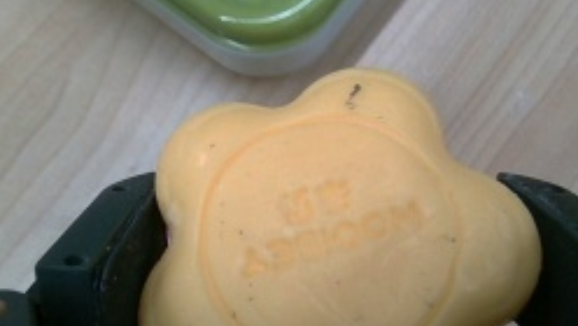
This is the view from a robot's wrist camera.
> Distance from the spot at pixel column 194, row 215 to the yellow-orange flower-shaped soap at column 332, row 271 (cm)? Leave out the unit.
1.8
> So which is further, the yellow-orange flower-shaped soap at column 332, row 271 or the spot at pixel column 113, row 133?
spot at pixel column 113, row 133
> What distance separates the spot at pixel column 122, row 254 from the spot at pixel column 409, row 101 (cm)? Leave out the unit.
4.4
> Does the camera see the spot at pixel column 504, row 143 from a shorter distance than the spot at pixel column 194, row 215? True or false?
False.
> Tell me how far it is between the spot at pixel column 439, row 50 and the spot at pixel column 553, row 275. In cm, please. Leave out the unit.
9.3
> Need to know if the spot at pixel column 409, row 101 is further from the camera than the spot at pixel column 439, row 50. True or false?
False.
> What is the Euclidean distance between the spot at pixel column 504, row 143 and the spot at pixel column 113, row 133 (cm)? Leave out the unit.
11.6
